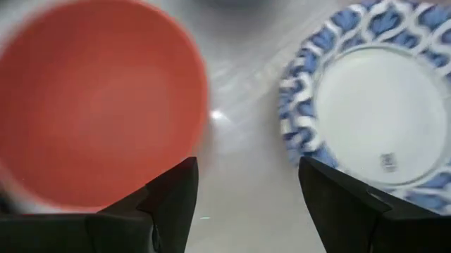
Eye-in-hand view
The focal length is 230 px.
For a narrow frame that holds only half the photo, left or right, which half should go in so the part of the patterned bowl located at (373, 105) is excluded? left
If this photo were cropped to just its right half, would most of the red bowl located at (99, 105) survive the crop? no
